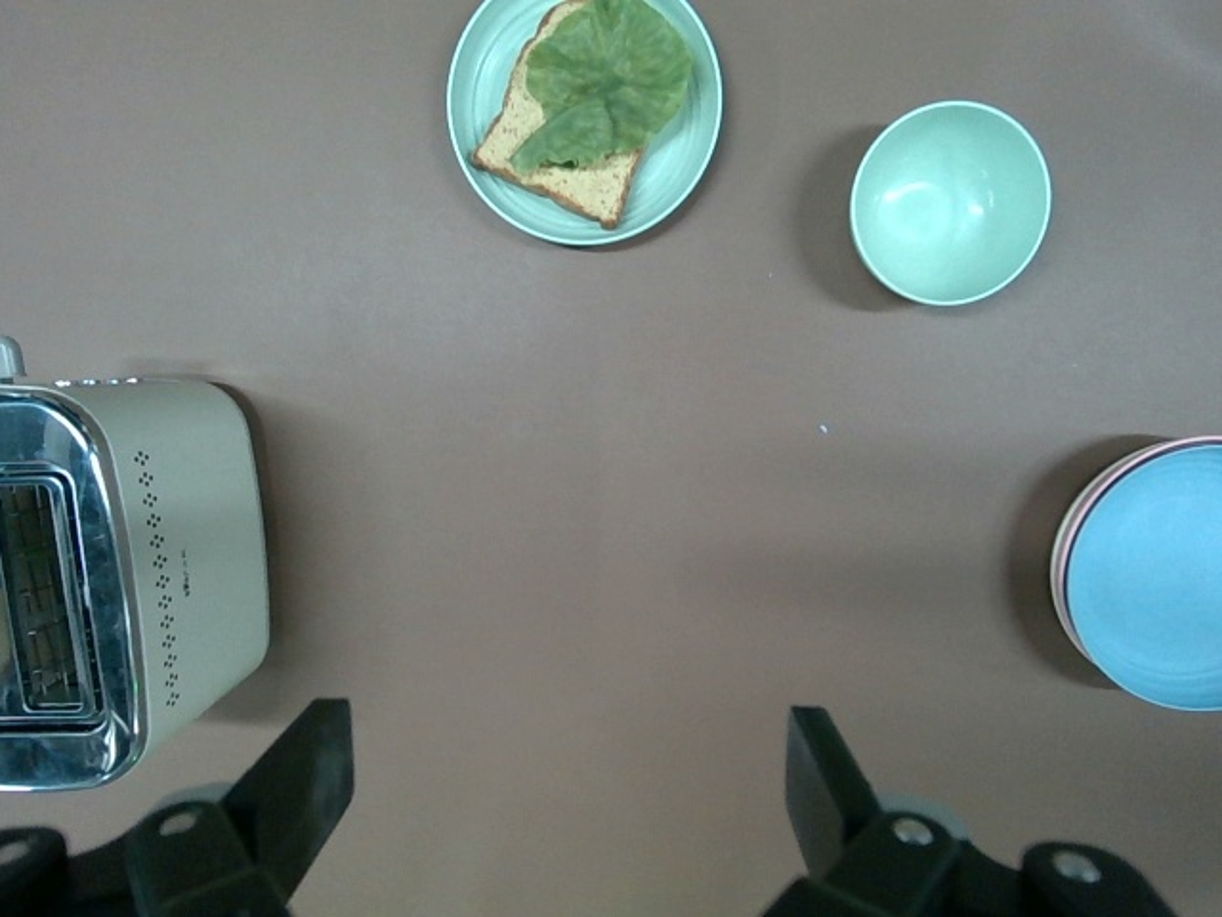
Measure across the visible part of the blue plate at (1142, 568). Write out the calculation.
True size ≈ 18.9 cm
Opposite edges: (1142, 453), (1142, 696)
Size in pixels = 696 − 453 = 243 px
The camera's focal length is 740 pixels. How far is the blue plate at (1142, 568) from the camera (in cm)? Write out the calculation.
Depth = focal length × true size / size in pixels = 740 × 18.9 / 243 = 57.6 cm
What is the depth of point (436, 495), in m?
0.598
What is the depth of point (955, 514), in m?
0.581
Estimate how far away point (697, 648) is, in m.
0.606
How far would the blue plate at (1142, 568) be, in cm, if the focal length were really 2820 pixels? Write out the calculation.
Depth = focal length × true size / size in pixels = 2820 × 18.9 / 243 = 219.3 cm
